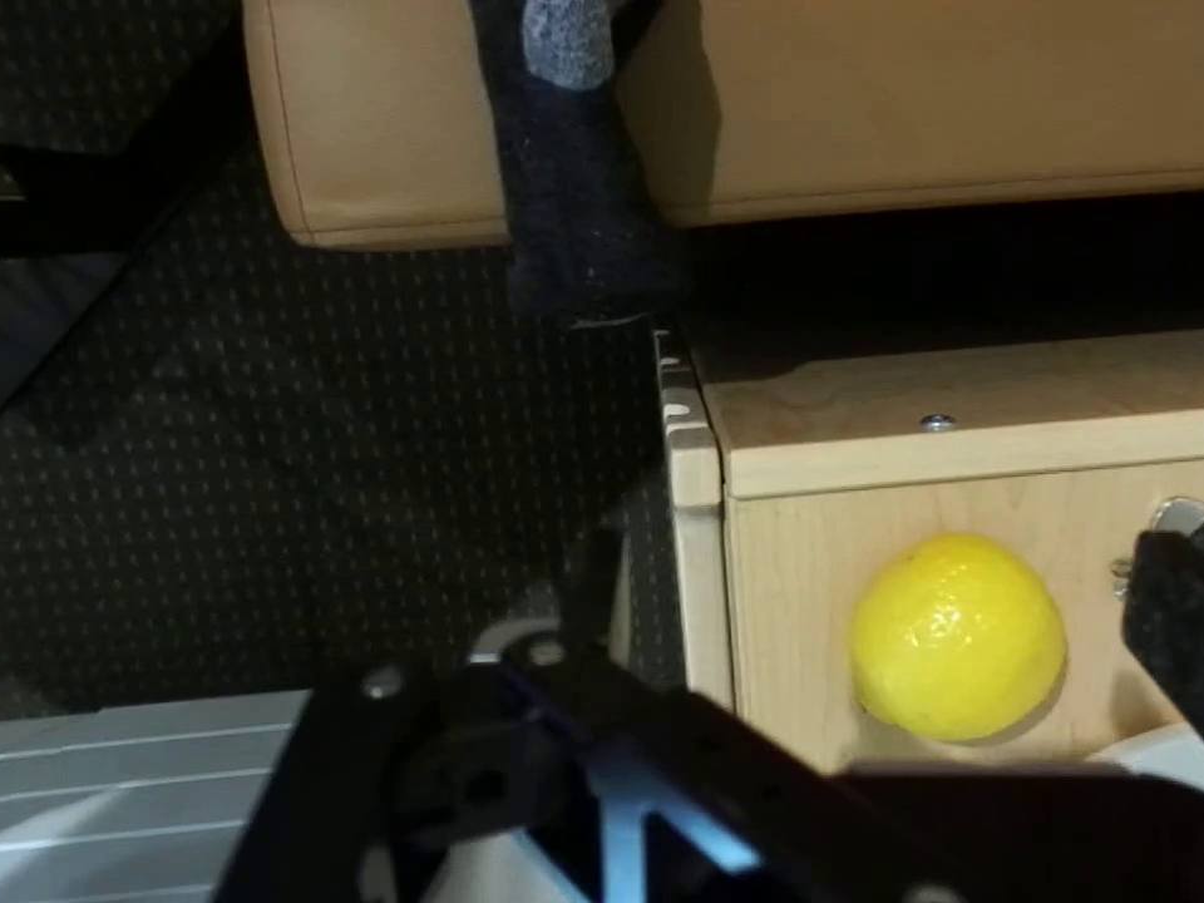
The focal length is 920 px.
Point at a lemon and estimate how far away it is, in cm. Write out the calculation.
Pixel: (958, 644)
Edge pixels: (864, 706), (1041, 580)
Size in the image = √((1041 − 864)² + (706 − 580)²) = 217 px
True size ≈ 7.6 cm
Depth = focal length × true size / size in the image = 920 × 7.6 / 217 = 32.2 cm
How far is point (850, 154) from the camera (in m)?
0.350
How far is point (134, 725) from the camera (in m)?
0.953
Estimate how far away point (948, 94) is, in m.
0.347
